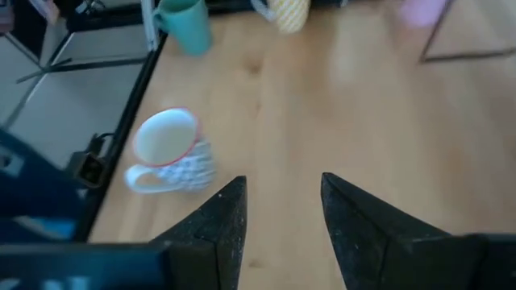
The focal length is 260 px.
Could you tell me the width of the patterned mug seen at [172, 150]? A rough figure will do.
approx. 4 inches
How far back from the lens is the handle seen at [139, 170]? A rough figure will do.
approx. 12 inches
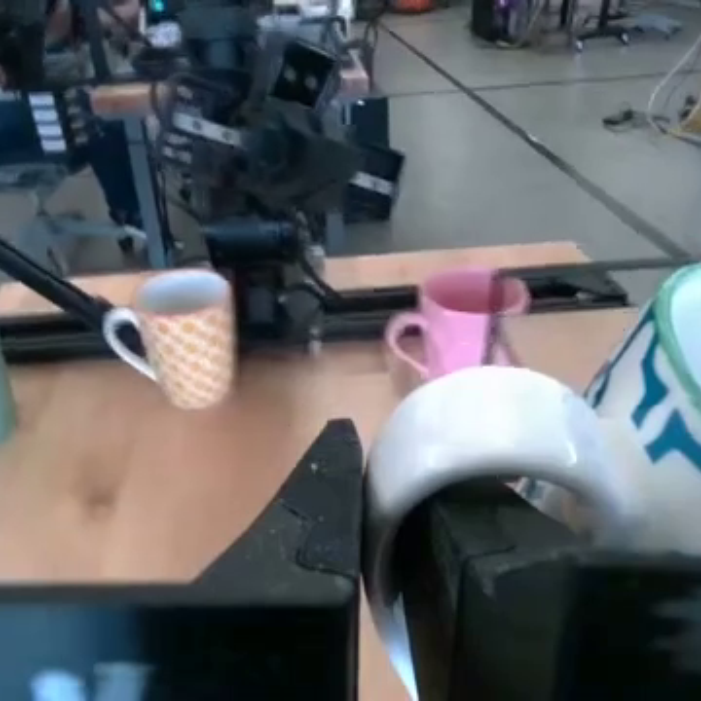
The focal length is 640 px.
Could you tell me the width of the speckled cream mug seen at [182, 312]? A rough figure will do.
approx. 5 inches
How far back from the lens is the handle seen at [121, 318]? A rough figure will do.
approx. 23 inches
